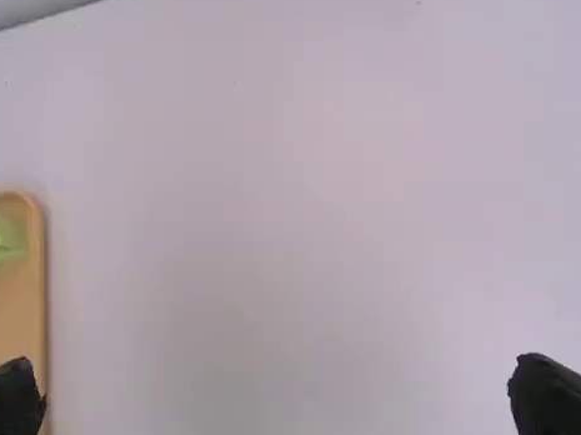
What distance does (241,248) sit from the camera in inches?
13.13

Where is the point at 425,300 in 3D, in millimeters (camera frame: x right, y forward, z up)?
(83, 306, -51)

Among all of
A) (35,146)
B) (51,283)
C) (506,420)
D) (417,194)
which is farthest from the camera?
(35,146)

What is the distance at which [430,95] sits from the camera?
335 millimetres

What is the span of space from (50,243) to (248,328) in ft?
0.54

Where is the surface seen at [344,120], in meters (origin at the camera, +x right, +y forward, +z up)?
(0.037, 0.342, 0.068)

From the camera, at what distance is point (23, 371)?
0.288 feet

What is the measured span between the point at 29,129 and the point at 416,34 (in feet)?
1.02

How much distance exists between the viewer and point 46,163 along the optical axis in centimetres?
37.6

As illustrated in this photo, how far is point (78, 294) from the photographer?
0.35 meters

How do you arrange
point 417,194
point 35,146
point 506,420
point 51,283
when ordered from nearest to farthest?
1. point 506,420
2. point 417,194
3. point 51,283
4. point 35,146

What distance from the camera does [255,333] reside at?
0.32m

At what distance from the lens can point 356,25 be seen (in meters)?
0.36

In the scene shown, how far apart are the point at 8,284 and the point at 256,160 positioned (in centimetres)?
20.5

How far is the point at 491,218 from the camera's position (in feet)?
1.02

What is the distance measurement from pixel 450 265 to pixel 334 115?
5.04 inches

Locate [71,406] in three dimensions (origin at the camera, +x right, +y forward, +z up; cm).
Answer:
(-14.9, 32.9, -12.9)

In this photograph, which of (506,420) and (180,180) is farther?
(180,180)

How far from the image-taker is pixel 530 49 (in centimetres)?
33.1

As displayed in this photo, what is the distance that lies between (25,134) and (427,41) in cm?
32.1

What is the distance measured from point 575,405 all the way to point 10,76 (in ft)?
1.50

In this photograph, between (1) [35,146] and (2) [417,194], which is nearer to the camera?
(2) [417,194]

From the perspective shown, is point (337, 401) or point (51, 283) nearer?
point (337, 401)
